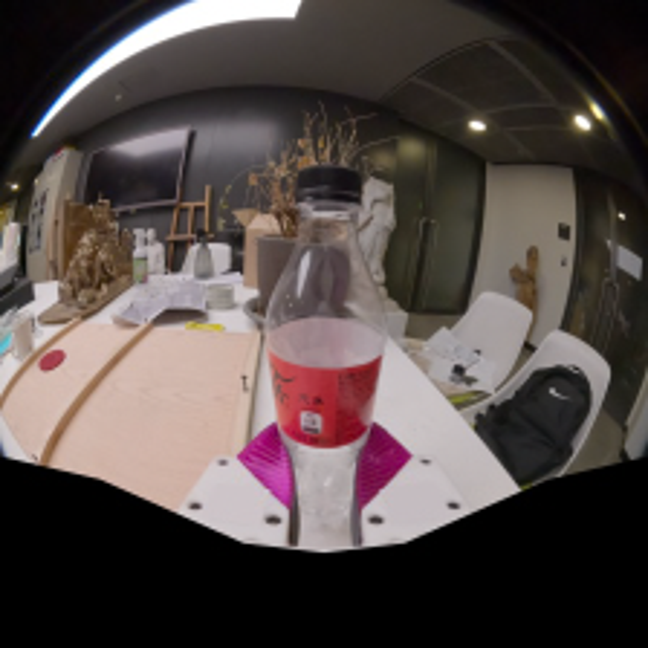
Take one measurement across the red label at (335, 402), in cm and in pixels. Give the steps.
Physical size ≈ 3.9 cm
Edge pixels: (276, 399), (372, 404)
Apparent size = √((372 − 276)² + (404 − 399)²) = 96 px
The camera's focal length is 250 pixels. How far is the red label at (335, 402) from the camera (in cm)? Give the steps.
Distance from the camera = focal length × physical size ÷ apparent size = 250 × 3.9 ÷ 96 = 10.2 cm
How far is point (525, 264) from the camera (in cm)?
249.4
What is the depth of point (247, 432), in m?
0.250
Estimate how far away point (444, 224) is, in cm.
303.1
